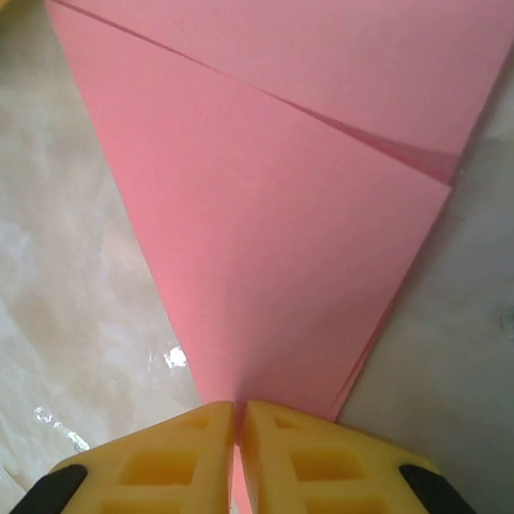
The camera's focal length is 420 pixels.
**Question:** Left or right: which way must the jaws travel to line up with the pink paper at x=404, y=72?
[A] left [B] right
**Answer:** [B]

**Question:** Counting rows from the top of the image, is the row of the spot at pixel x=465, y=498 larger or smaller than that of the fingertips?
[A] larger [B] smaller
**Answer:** [A]

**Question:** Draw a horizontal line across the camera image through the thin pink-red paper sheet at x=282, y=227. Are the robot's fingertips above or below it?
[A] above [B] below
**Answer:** [B]

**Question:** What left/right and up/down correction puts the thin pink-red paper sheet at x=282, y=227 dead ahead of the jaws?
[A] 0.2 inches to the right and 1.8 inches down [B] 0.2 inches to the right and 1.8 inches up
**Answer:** [B]

